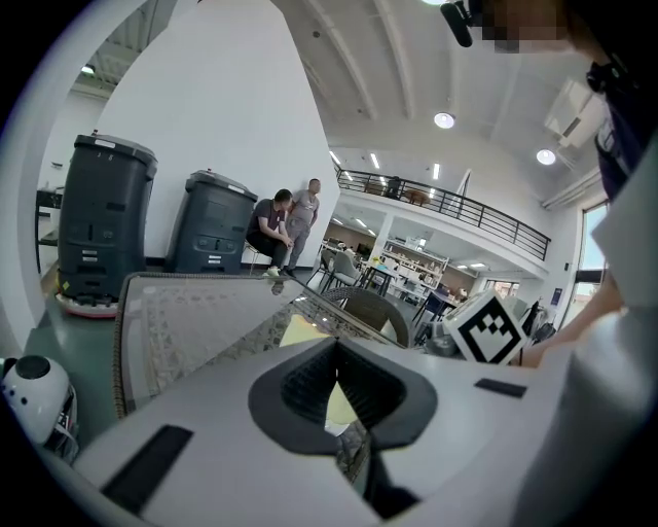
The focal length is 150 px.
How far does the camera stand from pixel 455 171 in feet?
14.75

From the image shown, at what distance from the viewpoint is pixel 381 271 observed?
93.72 inches

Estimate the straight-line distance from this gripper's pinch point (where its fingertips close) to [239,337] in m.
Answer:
0.28

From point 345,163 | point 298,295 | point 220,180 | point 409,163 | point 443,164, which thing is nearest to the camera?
point 298,295

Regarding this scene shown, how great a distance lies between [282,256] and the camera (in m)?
1.70

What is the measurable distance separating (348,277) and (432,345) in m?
2.00

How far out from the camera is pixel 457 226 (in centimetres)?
361.7

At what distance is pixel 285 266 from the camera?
2671 mm

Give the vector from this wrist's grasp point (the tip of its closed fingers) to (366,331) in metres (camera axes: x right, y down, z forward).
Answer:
(0.119, 0.193, 0.404)

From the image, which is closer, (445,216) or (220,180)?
(220,180)

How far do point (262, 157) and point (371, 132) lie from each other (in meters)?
5.55

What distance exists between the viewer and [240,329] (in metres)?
0.30

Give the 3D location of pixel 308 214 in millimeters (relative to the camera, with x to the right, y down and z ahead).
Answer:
(-360, -799, 2529)

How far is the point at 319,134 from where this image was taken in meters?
2.25

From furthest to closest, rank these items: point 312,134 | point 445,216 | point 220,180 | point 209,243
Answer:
point 445,216 → point 312,134 → point 209,243 → point 220,180

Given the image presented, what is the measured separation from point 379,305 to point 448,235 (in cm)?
472.6

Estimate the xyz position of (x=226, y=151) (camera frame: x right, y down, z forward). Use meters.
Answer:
(-1.156, -1.232, 1.325)

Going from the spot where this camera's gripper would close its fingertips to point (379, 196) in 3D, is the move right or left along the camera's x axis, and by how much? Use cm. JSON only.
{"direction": "right", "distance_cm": 159.6}

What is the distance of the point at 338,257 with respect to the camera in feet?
6.88

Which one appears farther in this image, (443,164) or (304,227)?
(443,164)

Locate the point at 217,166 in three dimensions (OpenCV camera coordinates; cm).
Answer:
(-124.1, -105.6, 132.4)

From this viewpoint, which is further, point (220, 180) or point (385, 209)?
point (385, 209)

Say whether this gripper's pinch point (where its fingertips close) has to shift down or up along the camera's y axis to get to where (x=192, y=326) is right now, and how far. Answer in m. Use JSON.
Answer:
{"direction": "down", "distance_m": 0.075}

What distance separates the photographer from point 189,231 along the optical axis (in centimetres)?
86.5

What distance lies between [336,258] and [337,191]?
202.5 cm

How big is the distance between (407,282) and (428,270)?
0.72m

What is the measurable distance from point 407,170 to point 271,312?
26.221 ft
